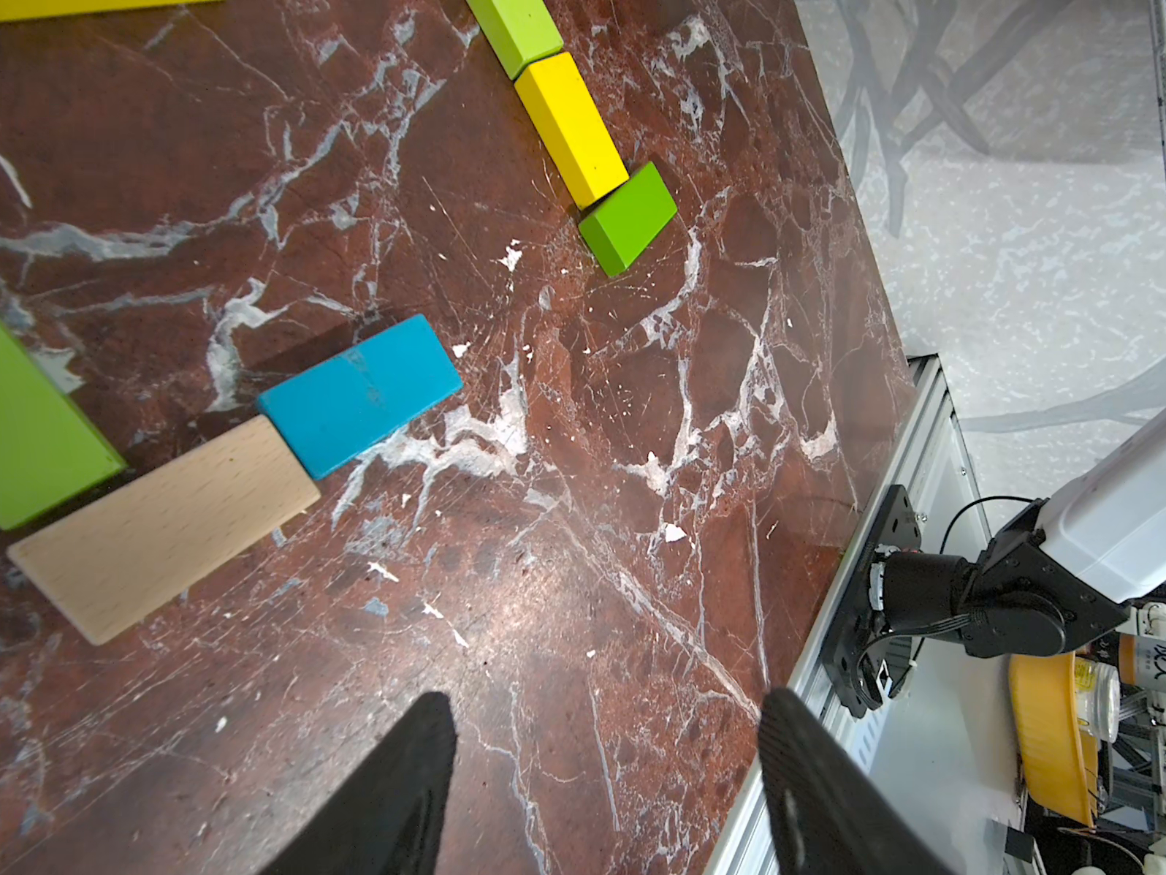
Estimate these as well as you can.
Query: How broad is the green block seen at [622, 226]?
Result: ~3.2 centimeters
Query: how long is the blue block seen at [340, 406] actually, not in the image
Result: ~5.9 centimeters
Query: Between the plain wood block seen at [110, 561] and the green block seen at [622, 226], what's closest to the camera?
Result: The plain wood block
